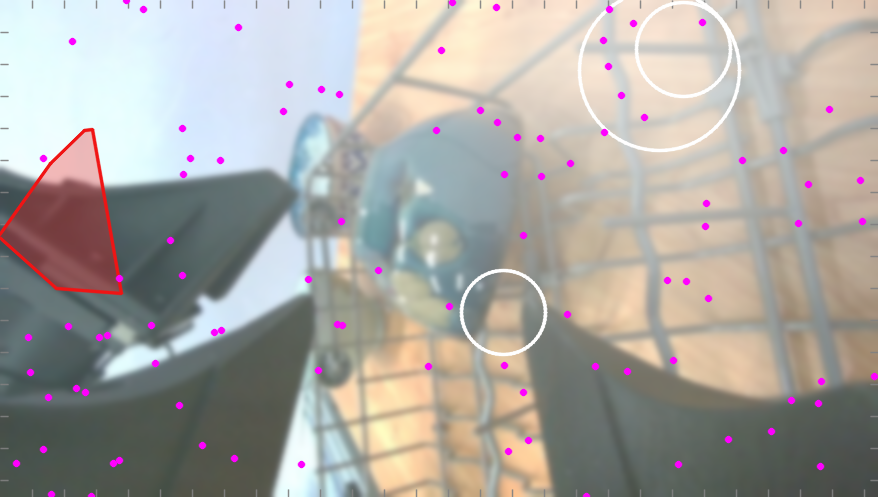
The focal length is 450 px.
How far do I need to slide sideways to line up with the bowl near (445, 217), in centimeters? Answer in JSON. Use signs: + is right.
{"right_cm": 1.0}
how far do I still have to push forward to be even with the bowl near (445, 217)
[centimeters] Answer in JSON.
{"result_cm": 4.2}
